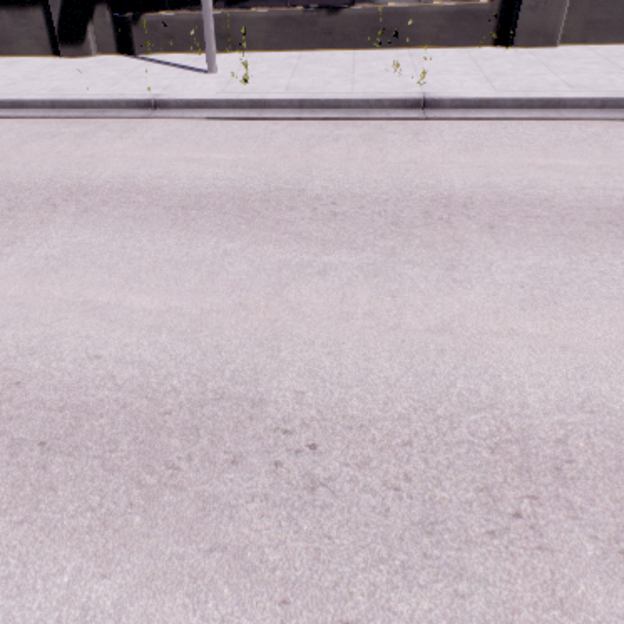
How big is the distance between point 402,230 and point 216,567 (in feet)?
13.9

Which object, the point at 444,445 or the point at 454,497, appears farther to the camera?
the point at 444,445

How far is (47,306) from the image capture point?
4999 mm

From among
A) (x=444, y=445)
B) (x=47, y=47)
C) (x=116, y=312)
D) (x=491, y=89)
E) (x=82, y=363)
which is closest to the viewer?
(x=444, y=445)

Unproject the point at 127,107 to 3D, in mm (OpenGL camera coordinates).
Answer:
(-3630, 4027, -9762)

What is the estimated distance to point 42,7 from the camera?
12127 millimetres

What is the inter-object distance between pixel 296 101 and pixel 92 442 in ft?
25.0

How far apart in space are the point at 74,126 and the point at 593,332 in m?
8.78

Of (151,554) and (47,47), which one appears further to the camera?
(47,47)

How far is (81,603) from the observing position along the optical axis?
2.99 metres

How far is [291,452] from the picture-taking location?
3.85 meters

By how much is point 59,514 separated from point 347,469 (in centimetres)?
189

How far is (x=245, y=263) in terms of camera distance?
5.69m

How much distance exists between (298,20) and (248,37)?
128 centimetres

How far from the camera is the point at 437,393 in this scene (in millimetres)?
4347

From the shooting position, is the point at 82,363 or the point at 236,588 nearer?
the point at 236,588

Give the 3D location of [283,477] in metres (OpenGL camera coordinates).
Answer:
(-0.22, -1.08, -3.69)

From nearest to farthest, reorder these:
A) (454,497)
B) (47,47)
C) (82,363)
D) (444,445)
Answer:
(454,497) < (444,445) < (82,363) < (47,47)

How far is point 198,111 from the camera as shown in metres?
9.62

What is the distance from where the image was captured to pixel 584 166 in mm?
7755

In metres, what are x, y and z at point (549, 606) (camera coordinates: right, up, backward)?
(1.20, -1.52, -3.20)

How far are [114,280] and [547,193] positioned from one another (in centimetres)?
540

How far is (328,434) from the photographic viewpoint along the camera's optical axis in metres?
3.99
